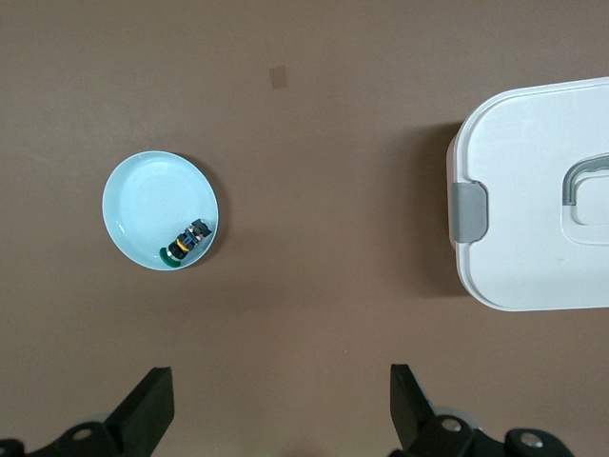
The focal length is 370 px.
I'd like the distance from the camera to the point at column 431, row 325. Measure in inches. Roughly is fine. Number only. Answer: 23
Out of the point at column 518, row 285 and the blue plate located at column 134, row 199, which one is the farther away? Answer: blue plate located at column 134, row 199
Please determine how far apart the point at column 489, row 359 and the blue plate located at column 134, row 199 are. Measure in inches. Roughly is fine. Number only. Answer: 24
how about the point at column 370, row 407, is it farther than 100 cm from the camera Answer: nope
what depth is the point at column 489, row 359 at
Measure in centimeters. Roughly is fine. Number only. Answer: 58
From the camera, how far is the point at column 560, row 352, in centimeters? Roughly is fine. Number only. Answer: 57
